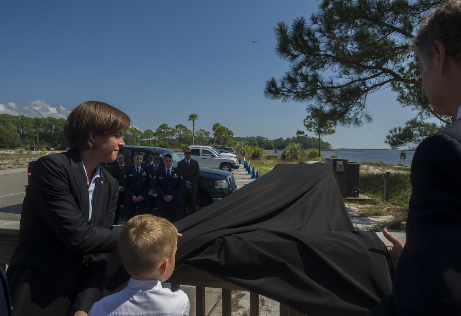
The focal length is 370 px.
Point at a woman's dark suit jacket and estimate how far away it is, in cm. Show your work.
Position in the image: (62, 238)
Opposite edges: (48, 315), (78, 153)
Apparent size = sqrt((78 - 48)^2 + (315 - 153)^2) = 165 px
True size ≈ 63.3 cm
Depth = focal length * true size / apparent size = 370 * 63.3 / 165 = 141.9 cm
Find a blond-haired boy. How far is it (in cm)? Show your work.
Position in the image: (146, 270)
Opposite edges: (140, 314), (154, 216)
Apparent size = sqrt((154 - 140)^2 + (314 - 216)^2) = 99 px
True size ≈ 36.4 cm
Depth = focal length * true size / apparent size = 370 * 36.4 / 99 = 136.0 cm
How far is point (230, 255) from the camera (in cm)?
150.8
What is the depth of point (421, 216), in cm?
107.5
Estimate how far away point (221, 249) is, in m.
1.54
